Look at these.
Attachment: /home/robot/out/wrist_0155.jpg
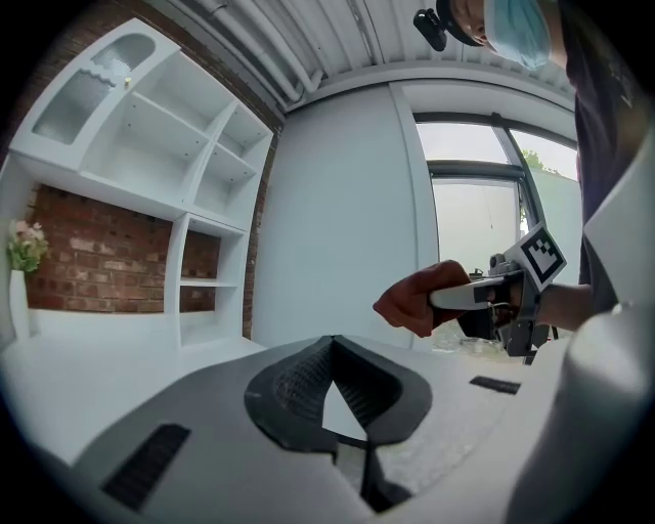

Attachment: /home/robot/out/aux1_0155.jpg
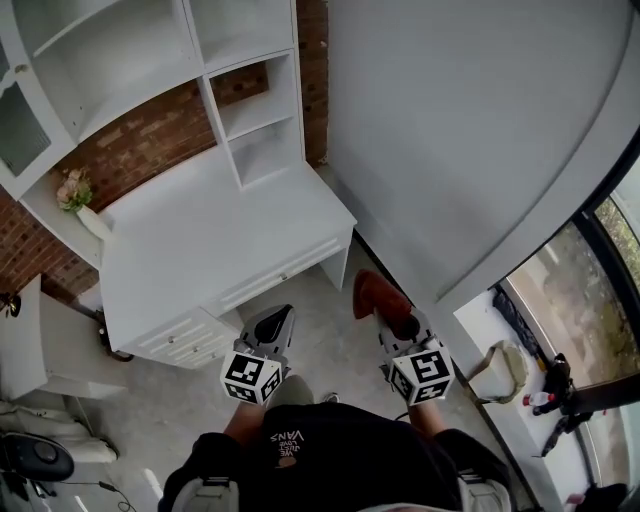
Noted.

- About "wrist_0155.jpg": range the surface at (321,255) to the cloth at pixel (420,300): 29 inches
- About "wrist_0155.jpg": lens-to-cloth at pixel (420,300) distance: 8 inches
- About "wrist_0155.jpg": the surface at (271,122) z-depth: 44 inches
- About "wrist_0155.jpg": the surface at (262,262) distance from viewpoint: 42 inches
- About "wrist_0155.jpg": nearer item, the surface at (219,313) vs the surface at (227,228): the surface at (227,228)
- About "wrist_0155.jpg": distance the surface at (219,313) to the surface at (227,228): 18 inches
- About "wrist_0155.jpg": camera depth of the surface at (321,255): 35 inches
